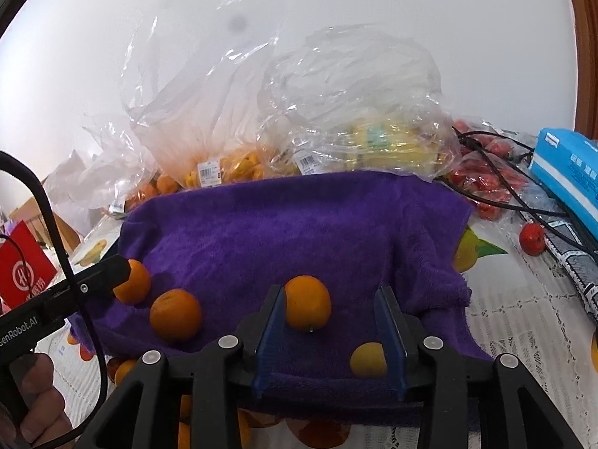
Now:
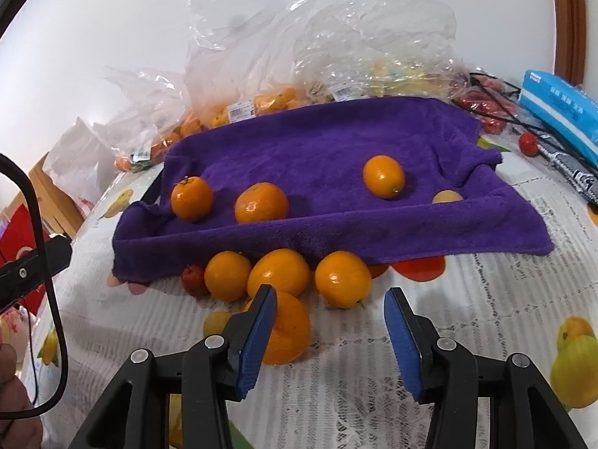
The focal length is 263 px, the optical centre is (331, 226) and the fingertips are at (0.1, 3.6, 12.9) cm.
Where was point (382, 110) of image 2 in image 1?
[349, 188]
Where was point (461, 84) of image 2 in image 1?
[448, 158]
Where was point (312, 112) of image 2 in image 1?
[270, 187]
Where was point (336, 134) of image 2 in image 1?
[292, 217]
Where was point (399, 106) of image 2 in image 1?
[369, 185]
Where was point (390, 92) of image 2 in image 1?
[361, 164]
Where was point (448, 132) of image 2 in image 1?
[413, 238]
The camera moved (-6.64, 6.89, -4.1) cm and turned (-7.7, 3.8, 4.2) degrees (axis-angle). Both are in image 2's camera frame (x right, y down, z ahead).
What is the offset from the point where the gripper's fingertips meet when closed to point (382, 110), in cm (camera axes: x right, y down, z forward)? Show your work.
In image 1: (349, 188)
Lens distortion: too large to triangulate
Depth ≈ 29.4 cm
Right of the camera ≈ 6.3 cm
Down from the camera ≈ -14.1 cm
Offset = (right, down, depth) - fingertips = (6.3, -14.1, 29.4) - (0.1, 3.6, 12.9) = (6.2, -17.7, 16.5) cm
Is that point where the fingertips would close? no
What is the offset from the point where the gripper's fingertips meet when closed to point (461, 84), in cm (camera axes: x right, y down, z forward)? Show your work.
In image 1: (448, 158)
Lens distortion: too large to triangulate
Depth ≈ 23.9 cm
Right of the camera ≈ 14.7 cm
Down from the camera ≈ -16.0 cm
Offset = (right, down, depth) - fingertips = (14.7, -16.0, 23.9) - (0.1, 3.6, 12.9) = (14.6, -19.6, 11.0) cm
Is that point where the fingertips would close? no
